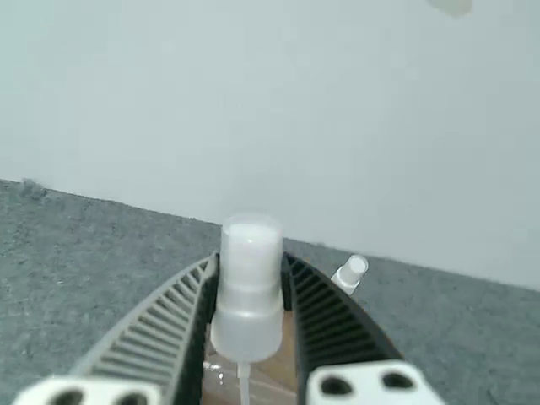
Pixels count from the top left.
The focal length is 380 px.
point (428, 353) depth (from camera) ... 16.4 inches
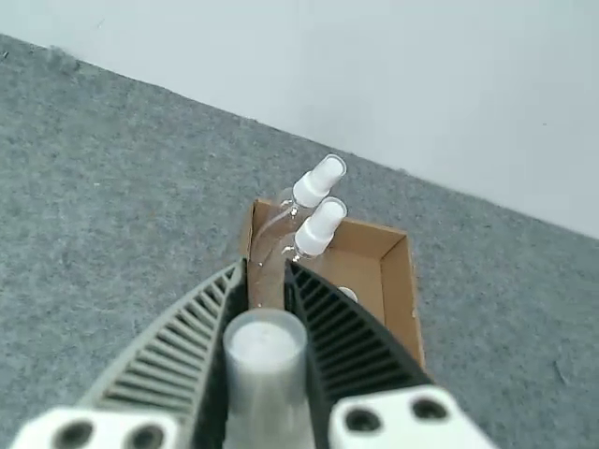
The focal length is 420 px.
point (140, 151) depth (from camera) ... 16.1 inches
